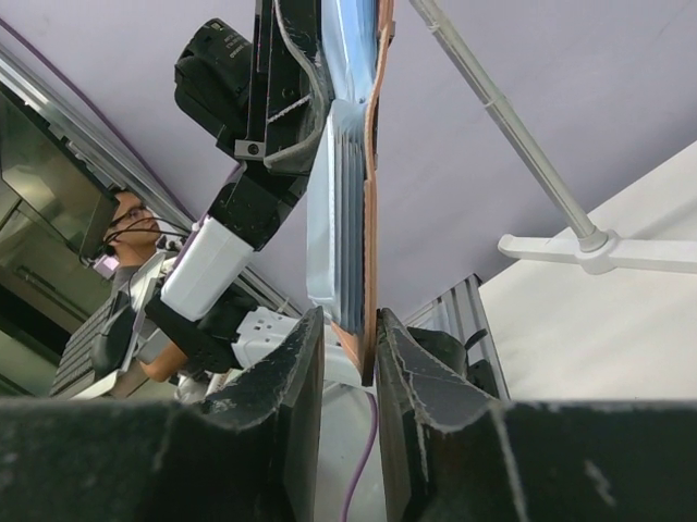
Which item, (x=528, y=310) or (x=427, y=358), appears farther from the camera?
(x=528, y=310)

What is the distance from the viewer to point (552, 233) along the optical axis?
2.490 feet

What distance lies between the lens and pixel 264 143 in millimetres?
259

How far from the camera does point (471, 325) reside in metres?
0.71

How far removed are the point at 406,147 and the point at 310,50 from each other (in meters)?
0.51

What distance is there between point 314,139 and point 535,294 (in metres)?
0.54

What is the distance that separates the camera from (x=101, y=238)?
744mm

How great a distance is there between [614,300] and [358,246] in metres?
0.51

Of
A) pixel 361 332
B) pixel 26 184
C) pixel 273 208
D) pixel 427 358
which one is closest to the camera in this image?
pixel 427 358

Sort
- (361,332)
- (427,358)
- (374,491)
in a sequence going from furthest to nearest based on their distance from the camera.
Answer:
(374,491) → (361,332) → (427,358)

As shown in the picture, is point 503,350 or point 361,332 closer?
point 361,332

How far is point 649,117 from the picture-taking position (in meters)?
0.66

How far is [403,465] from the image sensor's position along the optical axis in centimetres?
6.9

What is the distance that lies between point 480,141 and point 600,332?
323mm

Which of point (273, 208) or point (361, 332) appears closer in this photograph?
point (361, 332)

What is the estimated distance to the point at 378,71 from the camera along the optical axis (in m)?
0.15

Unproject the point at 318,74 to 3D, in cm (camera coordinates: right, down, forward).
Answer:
(-1.2, -7.8, 19.6)

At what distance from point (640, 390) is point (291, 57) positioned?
43.3 centimetres

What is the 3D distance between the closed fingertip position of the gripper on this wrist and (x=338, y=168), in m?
0.05

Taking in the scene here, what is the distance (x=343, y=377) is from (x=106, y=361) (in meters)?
0.32

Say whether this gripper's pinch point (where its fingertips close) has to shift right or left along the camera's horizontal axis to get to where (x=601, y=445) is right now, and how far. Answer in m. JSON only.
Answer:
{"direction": "right", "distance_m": 0.017}

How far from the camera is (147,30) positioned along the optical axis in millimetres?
664

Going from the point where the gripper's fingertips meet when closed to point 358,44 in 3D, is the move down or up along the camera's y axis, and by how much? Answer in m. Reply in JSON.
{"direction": "up", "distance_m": 0.086}

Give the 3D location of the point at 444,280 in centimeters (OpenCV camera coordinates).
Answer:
(16.9, 3.4, 82.6)

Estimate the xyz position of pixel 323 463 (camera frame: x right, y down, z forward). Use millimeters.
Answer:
(-38, 319, 737)

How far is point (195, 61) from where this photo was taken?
1.046ft

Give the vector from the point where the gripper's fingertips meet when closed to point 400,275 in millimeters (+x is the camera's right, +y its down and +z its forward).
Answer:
(91, 9, 680)
